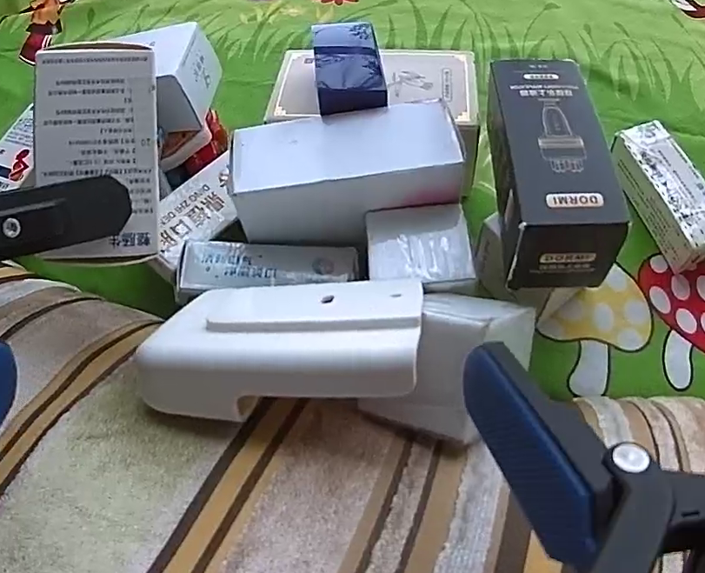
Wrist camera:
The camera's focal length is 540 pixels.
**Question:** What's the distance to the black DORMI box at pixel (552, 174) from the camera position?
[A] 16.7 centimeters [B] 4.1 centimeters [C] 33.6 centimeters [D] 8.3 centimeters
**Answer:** [A]

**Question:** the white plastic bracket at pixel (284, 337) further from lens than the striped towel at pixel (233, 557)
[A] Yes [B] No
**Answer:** [A]

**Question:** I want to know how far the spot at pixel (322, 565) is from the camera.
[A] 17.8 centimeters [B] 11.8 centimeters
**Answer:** [B]

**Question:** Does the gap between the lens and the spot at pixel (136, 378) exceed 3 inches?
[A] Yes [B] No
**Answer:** [A]

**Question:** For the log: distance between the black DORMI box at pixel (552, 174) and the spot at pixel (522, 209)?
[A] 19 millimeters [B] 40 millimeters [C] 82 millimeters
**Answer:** [A]

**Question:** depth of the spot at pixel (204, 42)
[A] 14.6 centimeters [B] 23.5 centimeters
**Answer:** [B]

